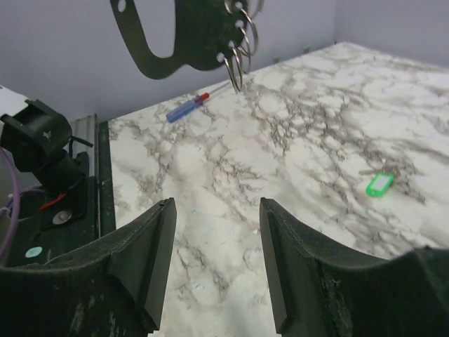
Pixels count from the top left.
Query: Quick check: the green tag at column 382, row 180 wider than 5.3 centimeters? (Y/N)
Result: N
